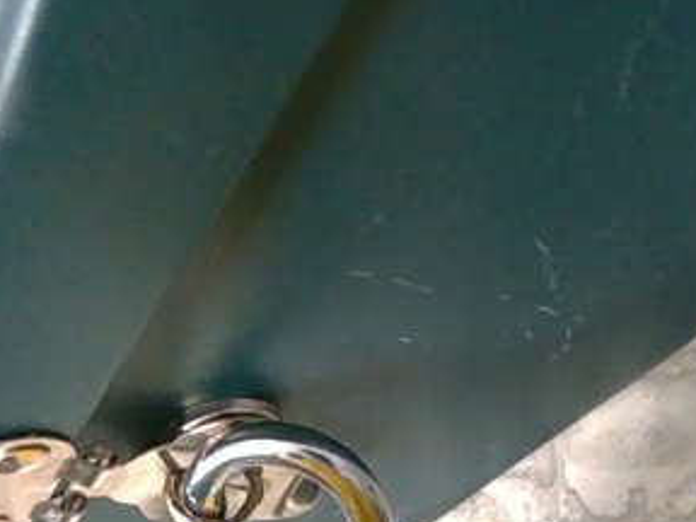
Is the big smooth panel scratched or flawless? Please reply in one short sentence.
It has several light scratches.
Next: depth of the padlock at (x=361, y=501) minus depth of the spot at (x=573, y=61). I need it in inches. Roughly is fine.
About 1in.
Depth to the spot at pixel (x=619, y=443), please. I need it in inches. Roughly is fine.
About 4in.
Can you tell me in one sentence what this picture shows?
A close view of a scratched dark teal surface with a shiny metal latch and a curved metal loop at the bottom, beside a mottled grey surface.
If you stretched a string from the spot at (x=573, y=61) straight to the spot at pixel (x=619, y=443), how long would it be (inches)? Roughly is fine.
About 2in.
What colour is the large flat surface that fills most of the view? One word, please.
Teal
